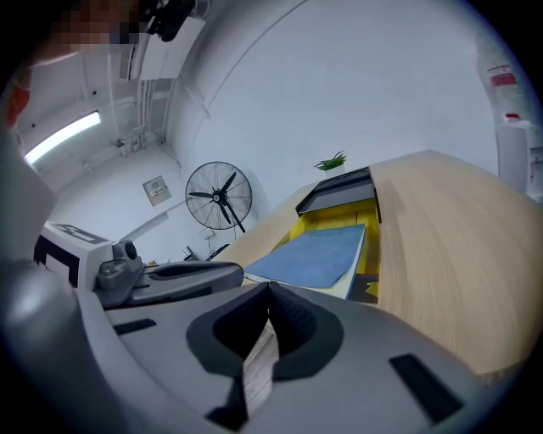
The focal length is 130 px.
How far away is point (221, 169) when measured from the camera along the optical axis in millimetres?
1245

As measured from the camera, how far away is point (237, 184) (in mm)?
1322

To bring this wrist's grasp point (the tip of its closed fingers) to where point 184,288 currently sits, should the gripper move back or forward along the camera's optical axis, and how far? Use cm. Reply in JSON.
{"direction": "back", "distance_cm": 3.0}

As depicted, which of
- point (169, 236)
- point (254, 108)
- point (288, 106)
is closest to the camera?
point (288, 106)

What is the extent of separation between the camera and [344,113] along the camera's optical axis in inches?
23.83

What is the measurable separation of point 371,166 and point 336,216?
62.6cm

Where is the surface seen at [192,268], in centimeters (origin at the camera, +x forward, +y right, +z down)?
(11.7, -8.2, 5.1)

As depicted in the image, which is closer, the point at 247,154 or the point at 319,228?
the point at 319,228

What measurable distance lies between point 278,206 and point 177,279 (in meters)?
0.754

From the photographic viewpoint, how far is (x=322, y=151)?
82.5 centimetres

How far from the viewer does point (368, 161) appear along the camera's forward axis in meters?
0.679

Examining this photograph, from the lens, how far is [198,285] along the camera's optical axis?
0.086 m

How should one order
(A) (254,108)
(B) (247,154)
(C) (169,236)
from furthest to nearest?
1. (C) (169,236)
2. (B) (247,154)
3. (A) (254,108)

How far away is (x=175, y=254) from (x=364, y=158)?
3.248 metres

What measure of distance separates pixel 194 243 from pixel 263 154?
2.439 m

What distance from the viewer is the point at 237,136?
3.830 ft

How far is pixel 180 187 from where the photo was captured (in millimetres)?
2424

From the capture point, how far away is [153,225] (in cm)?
203.8

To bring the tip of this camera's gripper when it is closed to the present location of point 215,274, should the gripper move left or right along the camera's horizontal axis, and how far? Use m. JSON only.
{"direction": "left", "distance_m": 0.042}

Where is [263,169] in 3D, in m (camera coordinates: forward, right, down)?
(1.219, -0.072, -0.495)

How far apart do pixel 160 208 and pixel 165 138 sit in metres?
1.567

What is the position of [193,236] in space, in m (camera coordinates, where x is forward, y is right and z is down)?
(2.576, -1.692, 0.356)

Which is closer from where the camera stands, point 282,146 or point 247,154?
point 282,146

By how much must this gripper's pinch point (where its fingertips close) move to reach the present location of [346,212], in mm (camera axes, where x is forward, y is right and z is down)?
(199, 204, -73)

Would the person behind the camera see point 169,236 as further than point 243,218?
Yes

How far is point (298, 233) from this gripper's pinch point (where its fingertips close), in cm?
23.0

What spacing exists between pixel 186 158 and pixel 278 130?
2.032 meters
